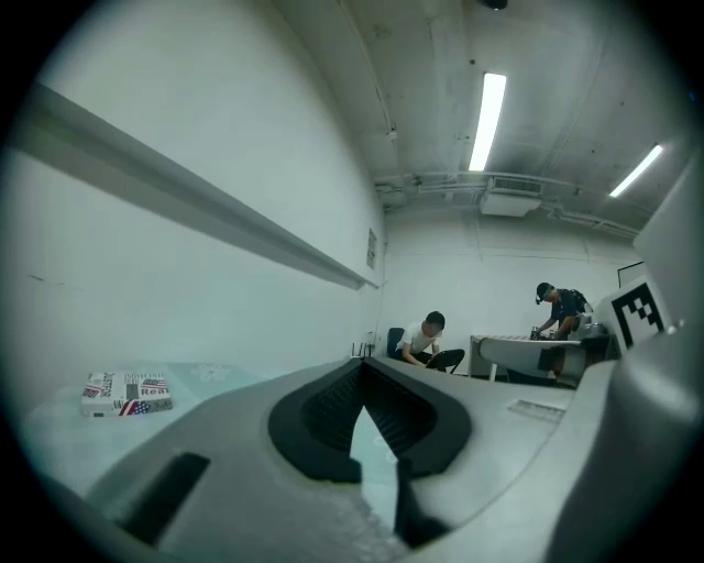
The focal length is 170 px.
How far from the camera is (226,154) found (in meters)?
0.50

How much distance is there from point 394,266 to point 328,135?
88.63 inches

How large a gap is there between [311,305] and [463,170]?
273.0 centimetres

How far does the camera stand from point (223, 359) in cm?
67.5

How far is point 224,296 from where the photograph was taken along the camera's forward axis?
0.72 metres

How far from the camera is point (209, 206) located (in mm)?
605

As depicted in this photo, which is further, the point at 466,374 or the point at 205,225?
the point at 466,374

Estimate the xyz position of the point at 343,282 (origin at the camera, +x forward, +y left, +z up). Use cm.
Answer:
(194.3, 14.4, -3.3)

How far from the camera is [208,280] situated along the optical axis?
63.5cm

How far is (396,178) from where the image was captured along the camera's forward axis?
2.27 meters

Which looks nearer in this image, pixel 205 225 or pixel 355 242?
pixel 205 225

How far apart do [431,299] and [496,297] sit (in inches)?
44.44

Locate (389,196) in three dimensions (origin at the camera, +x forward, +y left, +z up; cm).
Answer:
(269.9, -59.5, 146.0)

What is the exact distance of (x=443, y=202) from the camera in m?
2.73

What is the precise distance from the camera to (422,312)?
263.8cm

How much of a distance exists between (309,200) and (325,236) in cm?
30.6

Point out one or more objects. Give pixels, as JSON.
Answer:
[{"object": "patterned box", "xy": [128, 393]}]

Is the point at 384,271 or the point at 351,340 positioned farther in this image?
the point at 384,271
